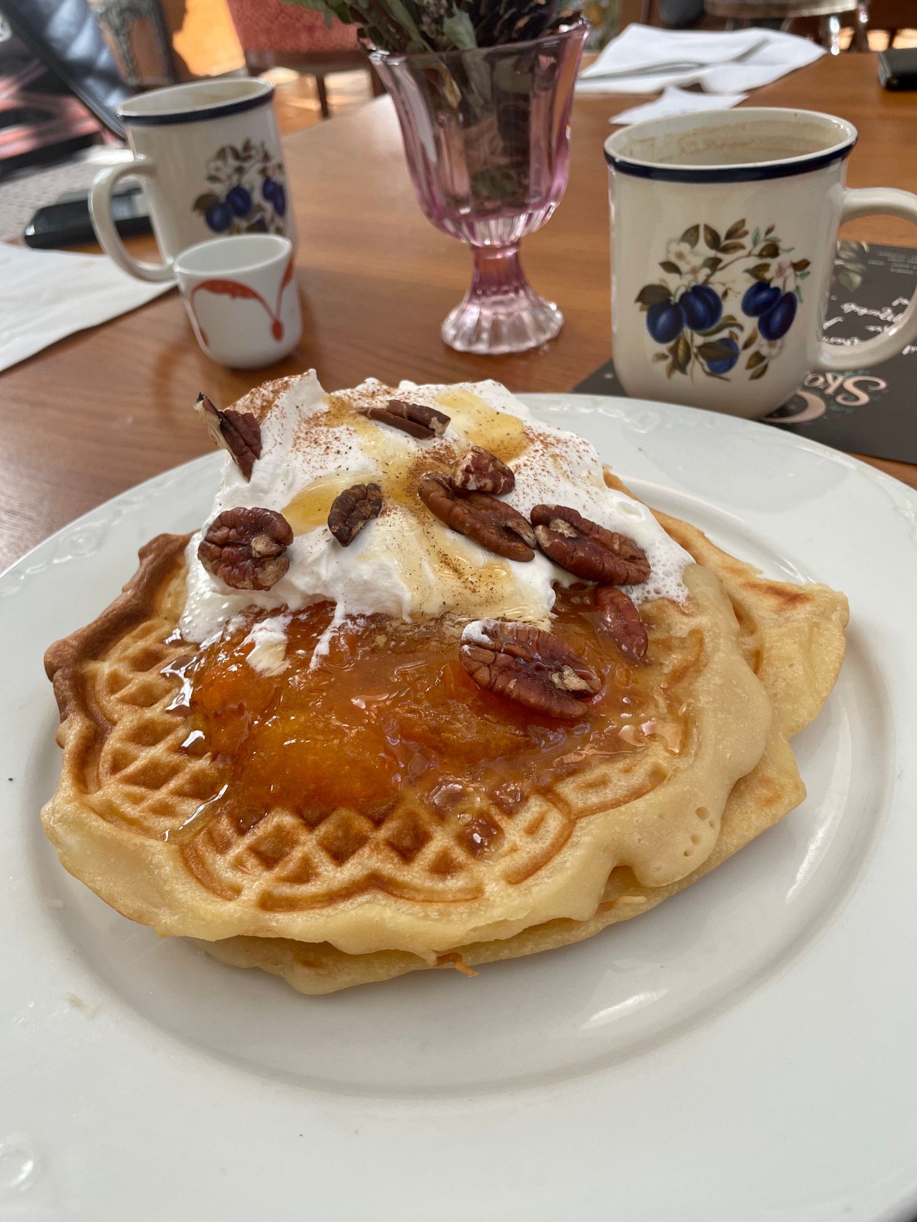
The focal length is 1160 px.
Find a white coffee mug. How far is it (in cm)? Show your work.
Location: (199, 168)
Edge pixels: (106, 252), (272, 95)
Span in the image = sqrt((272 - 106)**2 + (252 - 95)**2) = 228 px
True span ~ 10.2 cm
Distance = focal length * true span / span in the image = 1160 * 10.2 / 228 = 51.9 cm
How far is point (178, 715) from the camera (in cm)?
33.7
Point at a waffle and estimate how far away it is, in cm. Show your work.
Location: (397, 853)
Edge pixels: (49, 804), (721, 804)
Span in the image = 721 - 49 = 672 px
True span ~ 17.7 cm
Distance = focal length * true span / span in the image = 1160 * 17.7 / 672 = 30.6 cm
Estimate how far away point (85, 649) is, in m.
0.351
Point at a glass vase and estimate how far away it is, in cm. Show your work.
Location: (489, 170)
Edge pixels: (482, 47), (501, 351)
Span in the image = sqrt((501 - 482)**2 + (351 - 47)**2) = 305 px
True span ~ 11.7 cm
Distance = focal length * true span / span in the image = 1160 * 11.7 / 305 = 44.5 cm
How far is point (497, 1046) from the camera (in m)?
0.278
